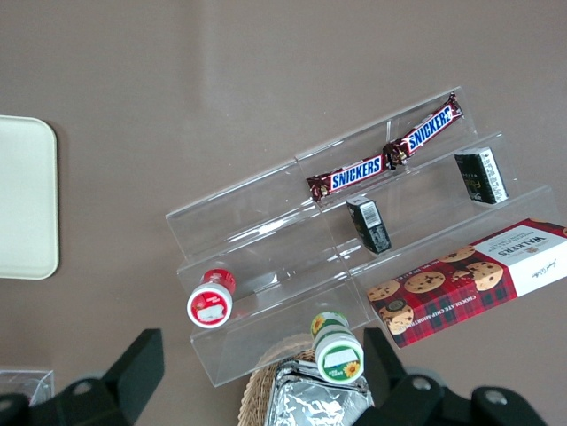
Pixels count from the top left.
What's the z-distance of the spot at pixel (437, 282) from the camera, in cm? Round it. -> 40 centimeters
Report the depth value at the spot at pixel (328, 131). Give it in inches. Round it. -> 23 inches
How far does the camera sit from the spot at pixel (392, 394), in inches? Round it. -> 4 inches
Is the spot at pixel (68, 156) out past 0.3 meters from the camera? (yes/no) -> yes
